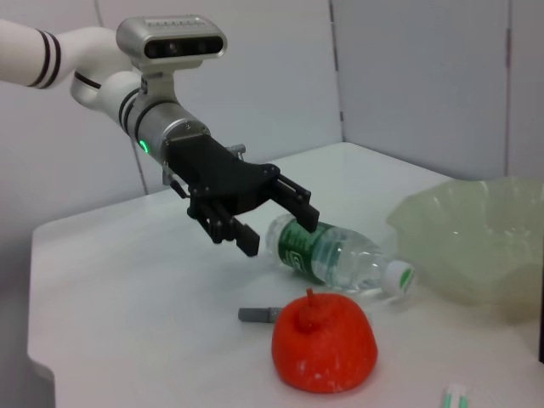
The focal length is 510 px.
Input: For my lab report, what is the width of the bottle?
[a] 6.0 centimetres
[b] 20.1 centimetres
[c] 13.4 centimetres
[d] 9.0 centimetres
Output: a
